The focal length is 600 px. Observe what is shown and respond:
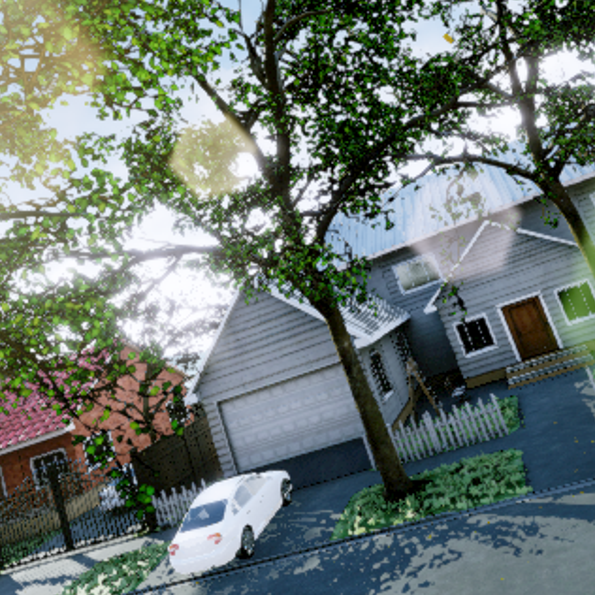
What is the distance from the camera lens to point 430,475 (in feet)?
53.2

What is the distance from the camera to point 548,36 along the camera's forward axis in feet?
43.4

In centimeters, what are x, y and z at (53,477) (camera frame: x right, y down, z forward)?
(-827, 584, 2244)

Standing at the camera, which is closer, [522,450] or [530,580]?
[530,580]

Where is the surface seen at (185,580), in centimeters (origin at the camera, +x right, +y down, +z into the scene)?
(-261, 650, 1597)

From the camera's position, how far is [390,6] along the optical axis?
14.3 m

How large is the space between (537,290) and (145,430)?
18.7 meters

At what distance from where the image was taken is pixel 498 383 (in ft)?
76.7

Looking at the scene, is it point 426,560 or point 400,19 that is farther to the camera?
point 400,19

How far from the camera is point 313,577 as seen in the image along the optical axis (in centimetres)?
1327

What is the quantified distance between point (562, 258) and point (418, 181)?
10731 millimetres

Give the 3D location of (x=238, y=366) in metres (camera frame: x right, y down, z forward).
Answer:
(-2.01, 2.17, 21.80)

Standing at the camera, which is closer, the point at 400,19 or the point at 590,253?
the point at 400,19

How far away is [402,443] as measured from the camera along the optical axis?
1821 centimetres

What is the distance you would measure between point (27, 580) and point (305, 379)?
10.6 metres

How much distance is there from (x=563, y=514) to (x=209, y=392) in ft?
43.3

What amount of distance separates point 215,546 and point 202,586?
2.87 feet

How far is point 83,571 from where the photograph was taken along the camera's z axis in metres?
19.8

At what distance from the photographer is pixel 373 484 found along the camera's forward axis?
1729 cm

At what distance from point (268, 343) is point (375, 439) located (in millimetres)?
6809

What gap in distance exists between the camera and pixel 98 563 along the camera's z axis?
19803 mm

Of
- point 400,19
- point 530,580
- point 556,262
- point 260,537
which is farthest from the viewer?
point 556,262

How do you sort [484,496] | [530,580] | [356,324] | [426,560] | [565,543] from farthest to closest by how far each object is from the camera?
1. [356,324]
2. [484,496]
3. [426,560]
4. [565,543]
5. [530,580]
